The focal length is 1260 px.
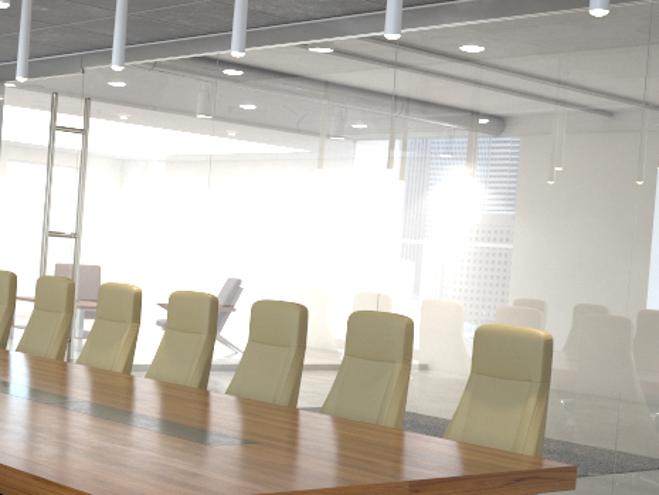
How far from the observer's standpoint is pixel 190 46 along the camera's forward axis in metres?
10.8

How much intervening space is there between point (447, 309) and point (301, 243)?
1522mm

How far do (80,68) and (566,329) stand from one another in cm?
597

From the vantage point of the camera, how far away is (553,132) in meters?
8.25

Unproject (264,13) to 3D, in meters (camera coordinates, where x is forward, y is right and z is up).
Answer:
(9.63, -0.50, 1.78)

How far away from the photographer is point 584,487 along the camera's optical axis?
26.0 ft

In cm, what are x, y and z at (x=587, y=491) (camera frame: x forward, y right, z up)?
(791, 158, -150)

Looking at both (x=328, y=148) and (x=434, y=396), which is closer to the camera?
(x=434, y=396)

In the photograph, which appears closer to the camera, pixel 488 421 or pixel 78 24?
pixel 488 421

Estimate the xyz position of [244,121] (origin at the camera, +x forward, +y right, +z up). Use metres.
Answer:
(10.34, -0.70, 1.03)

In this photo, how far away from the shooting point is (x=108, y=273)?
37.9 ft

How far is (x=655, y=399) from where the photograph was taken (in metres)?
7.64

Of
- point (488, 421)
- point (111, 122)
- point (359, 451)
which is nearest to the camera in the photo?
point (359, 451)

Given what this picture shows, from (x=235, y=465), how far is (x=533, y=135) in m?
4.45

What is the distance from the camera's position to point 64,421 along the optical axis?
17.1 ft

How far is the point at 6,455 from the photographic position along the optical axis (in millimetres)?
4273

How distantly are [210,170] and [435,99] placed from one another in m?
2.43

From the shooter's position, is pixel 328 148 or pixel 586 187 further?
pixel 328 148

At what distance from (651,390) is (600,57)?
2.07 m

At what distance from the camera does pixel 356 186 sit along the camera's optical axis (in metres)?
9.42

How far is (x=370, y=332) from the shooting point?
683 centimetres

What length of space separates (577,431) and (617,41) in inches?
94.8

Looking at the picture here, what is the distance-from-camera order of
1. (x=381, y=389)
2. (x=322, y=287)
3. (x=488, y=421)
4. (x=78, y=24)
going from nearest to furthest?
1. (x=488, y=421)
2. (x=381, y=389)
3. (x=322, y=287)
4. (x=78, y=24)
